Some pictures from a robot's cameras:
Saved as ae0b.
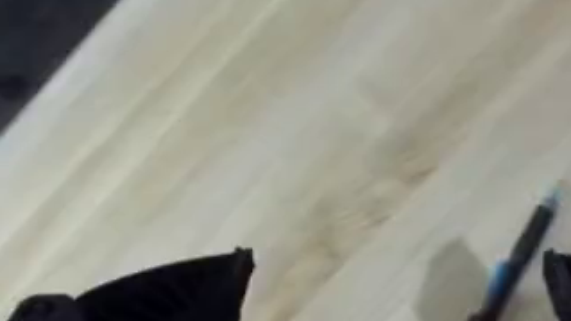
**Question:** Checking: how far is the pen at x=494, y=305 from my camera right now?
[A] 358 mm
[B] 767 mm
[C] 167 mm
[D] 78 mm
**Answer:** [A]

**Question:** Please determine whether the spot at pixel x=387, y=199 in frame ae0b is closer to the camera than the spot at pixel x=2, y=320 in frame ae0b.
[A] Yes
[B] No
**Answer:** [A]

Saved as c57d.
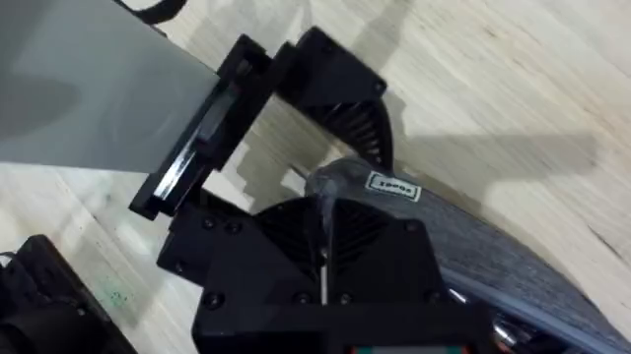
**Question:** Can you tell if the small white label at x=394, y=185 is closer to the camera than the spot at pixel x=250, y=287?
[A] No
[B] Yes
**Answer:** [A]

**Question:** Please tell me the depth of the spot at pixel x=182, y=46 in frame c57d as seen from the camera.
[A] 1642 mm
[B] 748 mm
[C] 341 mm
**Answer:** [C]

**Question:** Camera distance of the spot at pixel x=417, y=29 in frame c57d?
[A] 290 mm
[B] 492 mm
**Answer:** [A]

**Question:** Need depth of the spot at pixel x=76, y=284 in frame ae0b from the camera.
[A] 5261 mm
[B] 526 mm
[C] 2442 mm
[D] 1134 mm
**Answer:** [B]

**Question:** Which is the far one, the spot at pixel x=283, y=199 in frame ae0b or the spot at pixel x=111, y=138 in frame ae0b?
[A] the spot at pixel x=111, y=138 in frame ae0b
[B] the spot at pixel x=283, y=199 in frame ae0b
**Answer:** [A]

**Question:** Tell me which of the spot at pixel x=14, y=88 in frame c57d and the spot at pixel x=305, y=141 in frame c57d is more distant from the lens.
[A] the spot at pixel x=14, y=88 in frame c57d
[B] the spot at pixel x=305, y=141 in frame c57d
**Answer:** [B]

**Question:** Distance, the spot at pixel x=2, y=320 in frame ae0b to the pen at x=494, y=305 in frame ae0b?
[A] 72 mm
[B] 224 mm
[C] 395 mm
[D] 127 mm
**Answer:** [C]

